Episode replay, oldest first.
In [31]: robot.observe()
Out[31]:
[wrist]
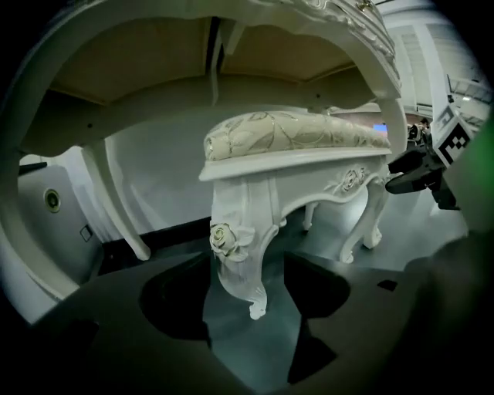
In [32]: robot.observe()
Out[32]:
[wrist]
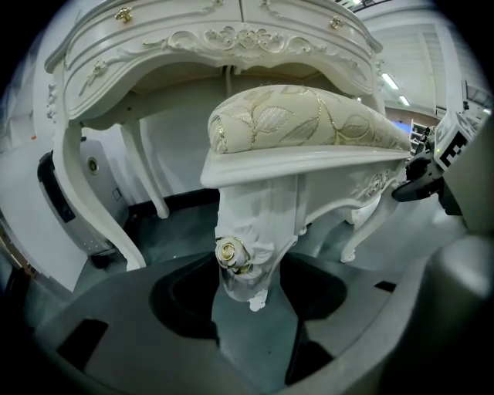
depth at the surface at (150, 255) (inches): 15.4
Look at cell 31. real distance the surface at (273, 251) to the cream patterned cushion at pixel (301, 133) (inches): 18.2
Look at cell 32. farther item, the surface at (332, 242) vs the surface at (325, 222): surface at (325, 222)
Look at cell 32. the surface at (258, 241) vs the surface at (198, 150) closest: surface at (258, 241)
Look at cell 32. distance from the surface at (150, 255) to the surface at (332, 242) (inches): 30.7
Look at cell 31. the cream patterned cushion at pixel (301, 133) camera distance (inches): 3.1
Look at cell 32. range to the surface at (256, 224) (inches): 2.6
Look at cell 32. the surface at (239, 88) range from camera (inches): 15.0
